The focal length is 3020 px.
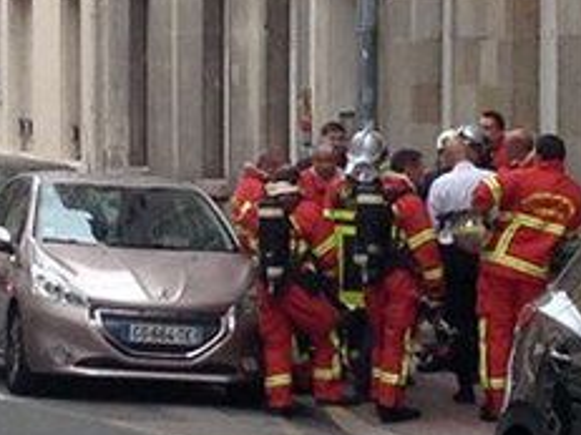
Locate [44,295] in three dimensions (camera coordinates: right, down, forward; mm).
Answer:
(-1557, 492, 19088)

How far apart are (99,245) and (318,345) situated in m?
1.76

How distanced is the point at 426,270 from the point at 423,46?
259 inches

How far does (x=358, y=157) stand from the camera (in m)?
18.9

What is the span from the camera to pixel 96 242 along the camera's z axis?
19.8m

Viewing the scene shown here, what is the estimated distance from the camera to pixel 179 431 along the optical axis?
57.2ft

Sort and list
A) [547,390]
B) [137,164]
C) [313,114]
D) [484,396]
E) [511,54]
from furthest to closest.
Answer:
1. [137,164]
2. [313,114]
3. [511,54]
4. [484,396]
5. [547,390]

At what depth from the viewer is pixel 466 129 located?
2038 cm

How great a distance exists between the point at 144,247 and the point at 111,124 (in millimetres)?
15286

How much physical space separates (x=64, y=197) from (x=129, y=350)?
190 centimetres

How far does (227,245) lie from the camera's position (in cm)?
1998

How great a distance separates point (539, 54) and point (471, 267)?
3.48 m

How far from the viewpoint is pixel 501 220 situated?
56.6 feet

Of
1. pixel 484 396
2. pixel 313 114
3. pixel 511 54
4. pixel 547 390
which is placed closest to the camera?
pixel 547 390

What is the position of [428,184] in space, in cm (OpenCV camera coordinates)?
(93, -22, 2028)

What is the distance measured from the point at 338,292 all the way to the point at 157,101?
14.5 meters

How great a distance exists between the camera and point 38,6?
38812 millimetres

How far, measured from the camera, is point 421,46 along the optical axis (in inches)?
963

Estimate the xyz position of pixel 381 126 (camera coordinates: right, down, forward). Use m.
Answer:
(0.76, -0.76, 25.48)

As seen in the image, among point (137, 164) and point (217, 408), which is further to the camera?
point (137, 164)

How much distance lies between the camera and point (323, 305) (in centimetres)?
1865

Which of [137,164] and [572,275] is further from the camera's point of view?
[137,164]

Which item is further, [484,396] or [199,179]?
[199,179]
